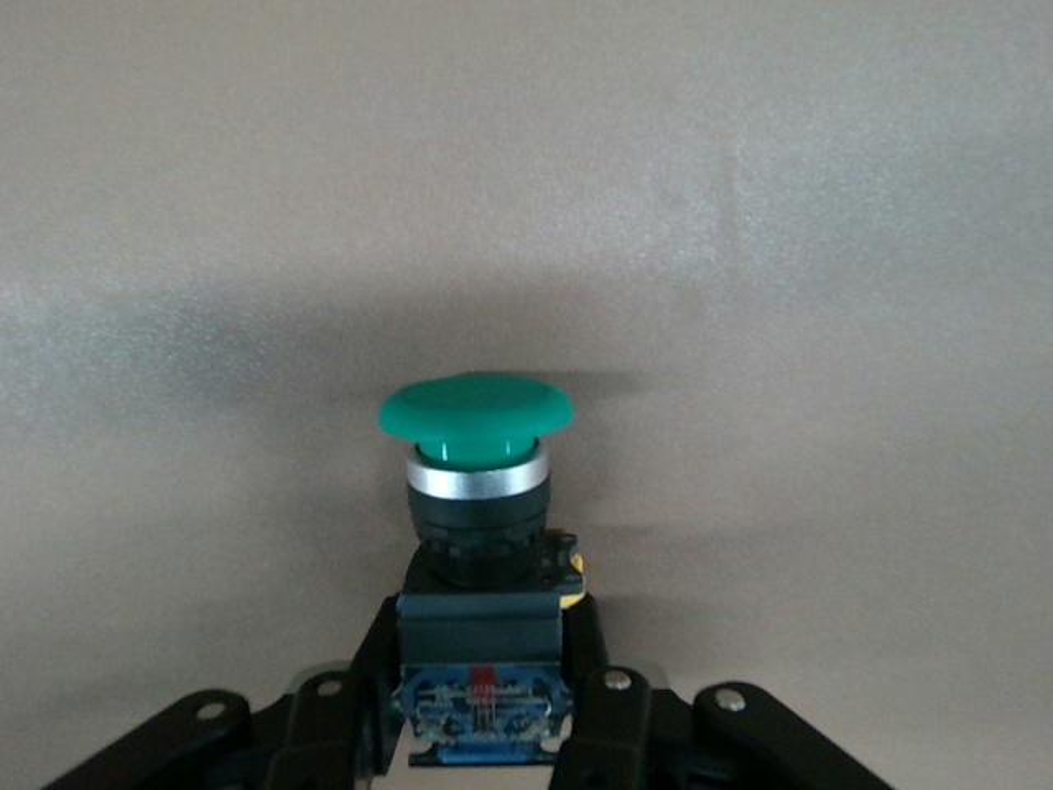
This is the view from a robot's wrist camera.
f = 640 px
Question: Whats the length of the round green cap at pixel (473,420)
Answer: around 3.8cm

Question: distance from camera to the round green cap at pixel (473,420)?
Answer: around 12.4cm

